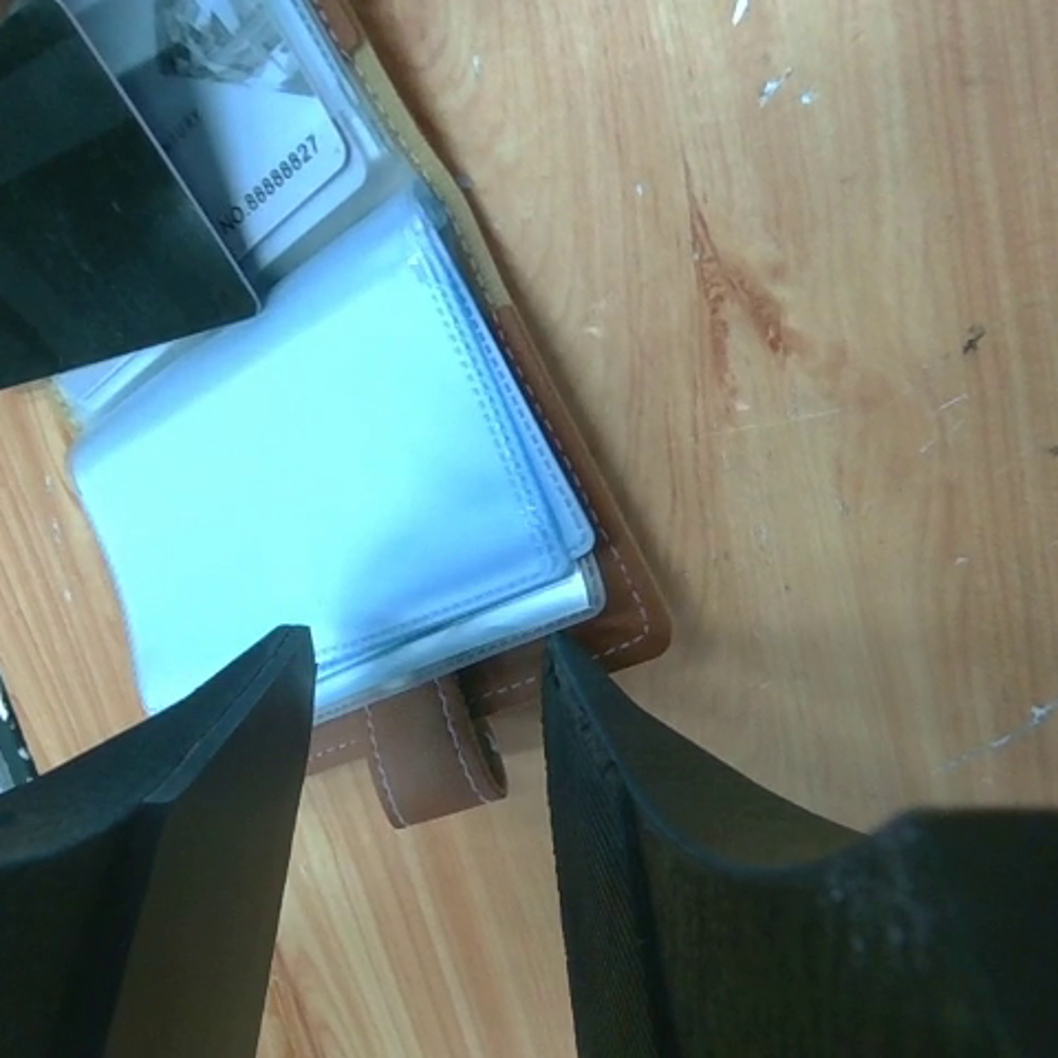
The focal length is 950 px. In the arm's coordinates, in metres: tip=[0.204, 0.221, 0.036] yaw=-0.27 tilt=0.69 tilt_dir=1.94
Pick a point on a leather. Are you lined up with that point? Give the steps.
Leather: at (415, 732)
Where the gripper would land, going straight down: (422, 645)
Error right in the image ≈ -0.002 m
Error up in the image ≈ -0.017 m
Image right, in the arm's axes = (cos(yaw), sin(yaw)) = (cos(-0.27), sin(-0.27)) = (0.964, -0.267)
Image up, in the arm's axes = (-sin(yaw), cos(yaw)) = (0.267, 0.964)
Move = error right × image right + error up × image up = -0.002 × (0.964, -0.267) + (-0.017) × (0.267, 0.964) = (-0.006, -0.016) m
Target = tip + move = (0.204, 0.221) + (-0.006, -0.016) = (0.198, 0.205) m
Length of the move = √((-0.006)² + (-0.016)²) = 0.017 m
Lined up (within 0.02 m)? 0.017 < 0.02, so yes
